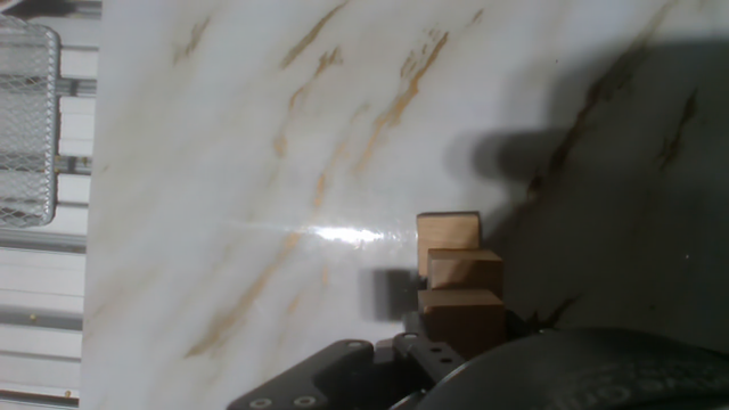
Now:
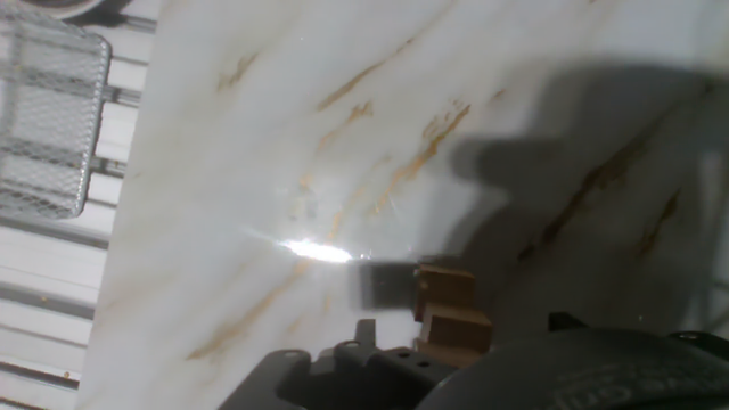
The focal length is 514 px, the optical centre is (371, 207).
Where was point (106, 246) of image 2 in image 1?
[84, 250]
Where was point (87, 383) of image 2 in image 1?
[87, 398]
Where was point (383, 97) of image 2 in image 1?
[351, 41]
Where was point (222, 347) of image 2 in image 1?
[221, 339]
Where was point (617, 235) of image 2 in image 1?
[635, 149]
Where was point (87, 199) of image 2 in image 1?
[57, 203]
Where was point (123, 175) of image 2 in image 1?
[91, 171]
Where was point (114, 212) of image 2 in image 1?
[87, 212]
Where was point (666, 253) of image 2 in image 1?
[694, 161]
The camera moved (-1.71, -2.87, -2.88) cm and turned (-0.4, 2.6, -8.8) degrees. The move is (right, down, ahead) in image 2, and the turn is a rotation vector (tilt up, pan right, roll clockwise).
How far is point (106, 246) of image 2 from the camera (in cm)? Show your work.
In image 1: (84, 250)
Lens distortion: small
With the camera's turn undone = (84, 250) rotated by (0.4, -2.6, 8.8) degrees = (50, 200)
Parallax in x = 50 − 106 = -56 px
Pixels from centre = 50 − 371 = -321 px
Depth = (focal length × move right − pixels from centre × move ahead) / parallax = (514 × (-1.71) − (-321) × (-2.88)) / (-56) = (-878.94 − 924.48) / (-56) = -1803.42 / (-56) = 32.2 cm
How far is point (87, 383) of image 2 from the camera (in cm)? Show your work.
In image 1: (87, 398)
Lens distortion: small
With the camera's turn undone = (87, 398) rotated by (0.4, -2.6, 8.8) degrees = (30, 351)
Parallax in x = 30 − 87 = -57 px
Pixels from centre = 30 − 371 = -341 px
Depth = (focal length × move right − pixels from centre × move ahead) / parallax = (514 × (-1.71) − (-341) × (-2.88)) / (-57) = (-878.94 − 982.08) / (-57) = -1861.02 / (-57) = 32.6 cm
